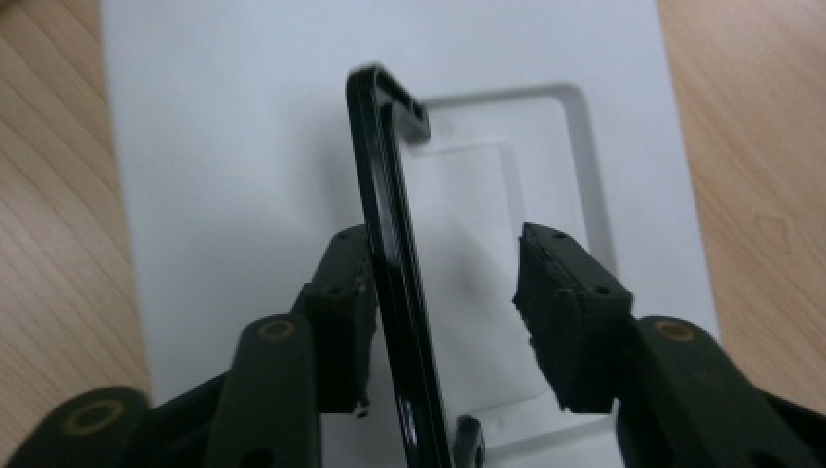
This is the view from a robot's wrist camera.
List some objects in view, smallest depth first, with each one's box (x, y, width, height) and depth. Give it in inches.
black plastic handle: [347, 66, 105, 402]; 3.4 in
white plastic board: [103, 0, 614, 466]; 4.7 in

